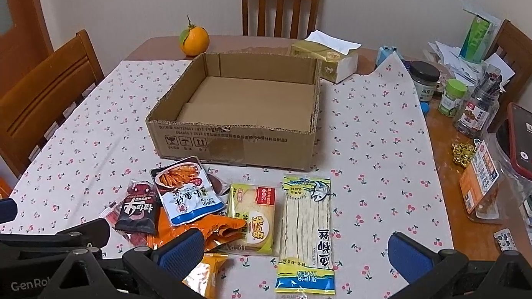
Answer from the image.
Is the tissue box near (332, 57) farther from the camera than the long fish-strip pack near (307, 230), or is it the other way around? The tissue box.
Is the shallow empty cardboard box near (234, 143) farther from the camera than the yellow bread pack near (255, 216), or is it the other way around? The shallow empty cardboard box.
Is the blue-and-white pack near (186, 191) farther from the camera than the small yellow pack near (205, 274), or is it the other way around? The blue-and-white pack.
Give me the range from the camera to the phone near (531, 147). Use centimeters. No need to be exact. 28 cm.
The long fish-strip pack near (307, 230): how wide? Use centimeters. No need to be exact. 7 cm.
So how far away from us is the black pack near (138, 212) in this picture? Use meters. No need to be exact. 0.32 m.
